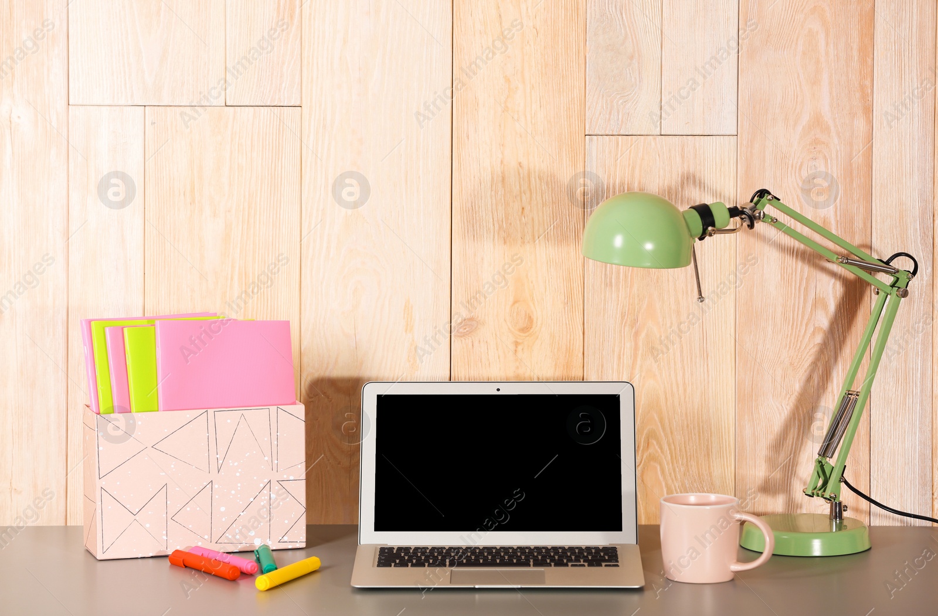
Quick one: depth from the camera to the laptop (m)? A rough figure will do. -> I'd estimate 1.2 m.
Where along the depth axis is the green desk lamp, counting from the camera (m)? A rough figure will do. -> Roughly 1.1 m from the viewpoint.
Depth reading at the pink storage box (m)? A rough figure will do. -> 1.2 m, roughly.
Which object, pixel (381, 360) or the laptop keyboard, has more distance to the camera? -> Pixel (381, 360).
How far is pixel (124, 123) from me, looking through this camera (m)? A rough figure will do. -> 1.3 m from the camera.
